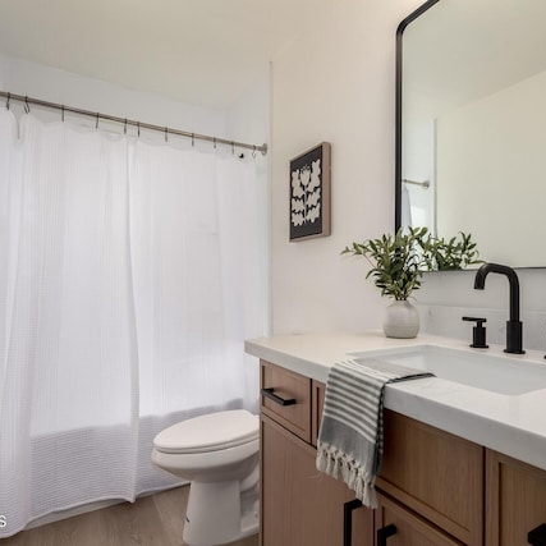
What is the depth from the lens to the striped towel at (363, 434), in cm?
71.7
